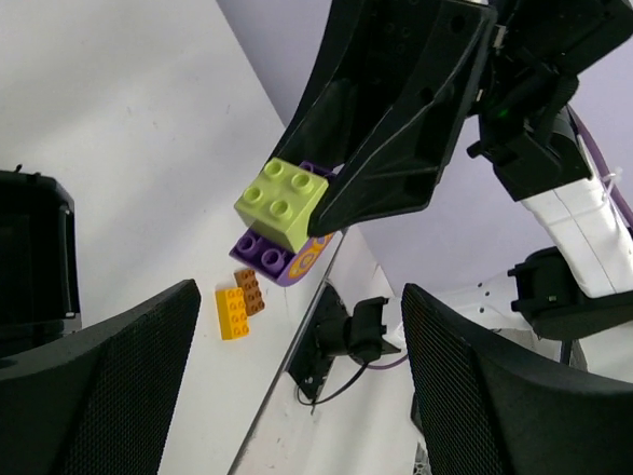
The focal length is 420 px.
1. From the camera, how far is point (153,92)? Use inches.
About 20.7 inches.
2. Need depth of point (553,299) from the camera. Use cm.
About 45.7 centimetres.
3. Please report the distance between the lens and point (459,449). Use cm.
About 8.5 centimetres.
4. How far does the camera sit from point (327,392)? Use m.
About 0.727 metres.
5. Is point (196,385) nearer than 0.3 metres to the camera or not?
Nope.
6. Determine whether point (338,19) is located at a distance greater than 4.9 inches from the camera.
Yep.
